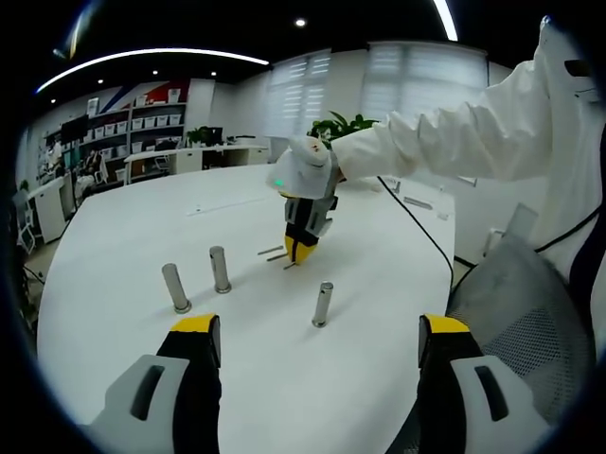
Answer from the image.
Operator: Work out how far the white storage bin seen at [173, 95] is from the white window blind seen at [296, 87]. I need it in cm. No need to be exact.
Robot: 335
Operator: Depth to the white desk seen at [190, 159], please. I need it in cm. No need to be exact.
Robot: 238
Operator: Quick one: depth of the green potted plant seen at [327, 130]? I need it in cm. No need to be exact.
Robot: 91
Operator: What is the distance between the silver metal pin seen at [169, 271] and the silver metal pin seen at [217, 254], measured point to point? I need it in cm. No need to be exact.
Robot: 7
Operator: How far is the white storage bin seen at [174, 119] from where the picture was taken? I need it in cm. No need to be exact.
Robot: 361
